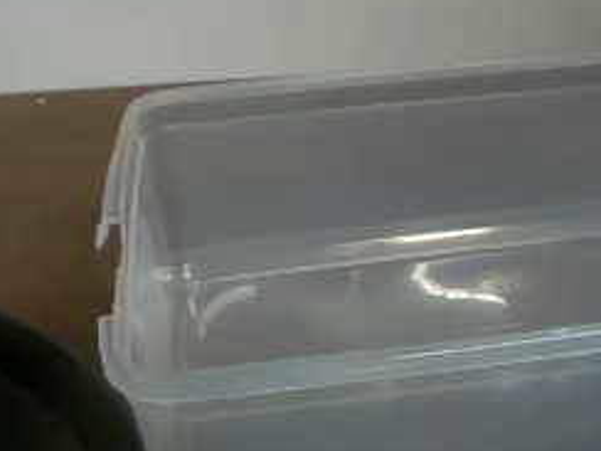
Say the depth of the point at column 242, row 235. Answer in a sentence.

The distance between the lens and the point at column 242, row 235 is 393mm.

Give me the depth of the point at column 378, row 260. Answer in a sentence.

Along the camera's viewing axis, the point at column 378, row 260 is 410mm out.

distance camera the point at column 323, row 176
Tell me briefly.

The point at column 323, row 176 sits 382mm from the camera.

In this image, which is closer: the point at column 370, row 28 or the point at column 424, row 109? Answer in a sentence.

Looking at the point at column 370, row 28 and the point at column 424, row 109, what sits nearer the lens is the point at column 424, row 109.

